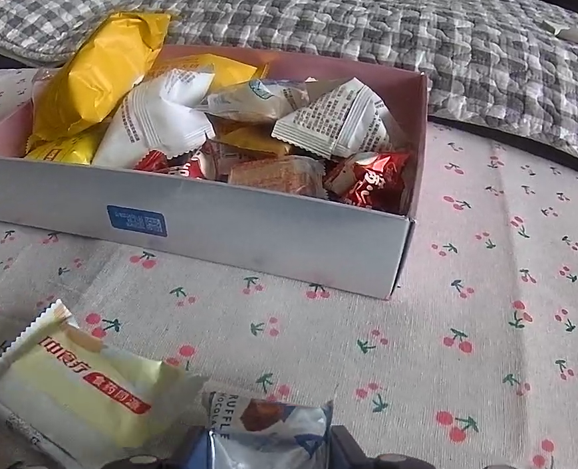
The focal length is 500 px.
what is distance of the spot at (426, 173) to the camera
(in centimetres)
31.6 cm
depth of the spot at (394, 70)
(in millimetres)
345 mm
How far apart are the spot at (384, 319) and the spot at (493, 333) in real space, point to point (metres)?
0.053 m
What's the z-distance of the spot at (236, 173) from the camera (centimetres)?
24.8 cm
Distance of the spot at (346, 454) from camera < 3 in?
No
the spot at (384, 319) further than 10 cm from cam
Yes
